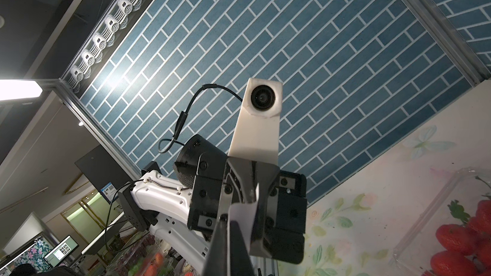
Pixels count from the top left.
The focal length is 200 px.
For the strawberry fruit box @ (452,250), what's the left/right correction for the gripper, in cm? 32 centimetres right.
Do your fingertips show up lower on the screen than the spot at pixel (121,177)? Yes.
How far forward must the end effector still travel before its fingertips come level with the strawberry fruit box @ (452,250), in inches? 4 inches.
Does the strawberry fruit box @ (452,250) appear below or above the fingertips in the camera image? Below.
